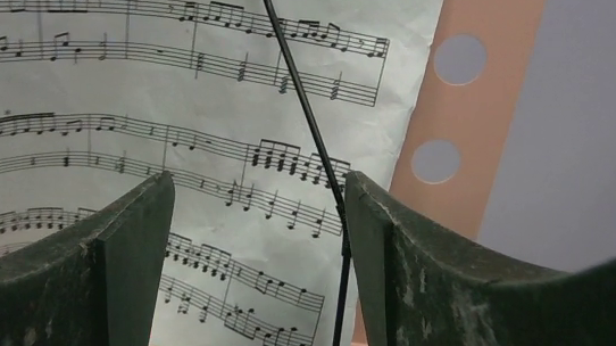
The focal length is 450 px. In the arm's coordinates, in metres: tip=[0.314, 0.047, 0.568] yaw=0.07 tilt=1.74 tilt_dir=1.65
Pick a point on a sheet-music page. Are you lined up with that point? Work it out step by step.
Sheet-music page: pixel (92, 46)
Going straight down, the gripper lands at: (255, 285)
Gap right in the picture ≈ -0.066 m
Gap up in the picture ≈ 0.052 m
Picture right, in the arm's axes = (cos(yaw), sin(yaw)) = (cos(0.07), sin(0.07)) = (0.998, 0.070)
Picture up, in the arm's axes = (-sin(yaw), cos(yaw)) = (-0.070, 0.998)
Move = gap right * picture right + gap up * picture up = -0.066 * (0.998, 0.070) + 0.052 * (-0.070, 0.998) = (-0.070, 0.047) m
New position = tip + move = (0.314, 0.047) + (-0.070, 0.047) = (0.244, 0.094) m
Distance to move = sqrt((-0.070)^2 + 0.047^2) = 0.084 m
Lined up (within 0.02 m)? 0.084 >= 0.02, so no
